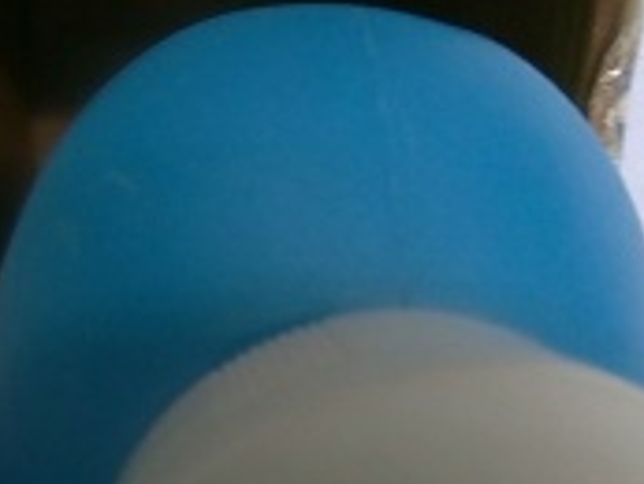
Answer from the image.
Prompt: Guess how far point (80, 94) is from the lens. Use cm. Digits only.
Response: 24.9

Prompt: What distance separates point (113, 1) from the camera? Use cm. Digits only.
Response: 24.7

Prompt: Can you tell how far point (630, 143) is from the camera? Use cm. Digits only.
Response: 28.6

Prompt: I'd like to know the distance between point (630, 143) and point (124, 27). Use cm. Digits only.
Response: 16.7

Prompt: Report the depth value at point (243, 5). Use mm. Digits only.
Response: 253

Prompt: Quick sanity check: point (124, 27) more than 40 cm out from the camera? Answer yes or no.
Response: no

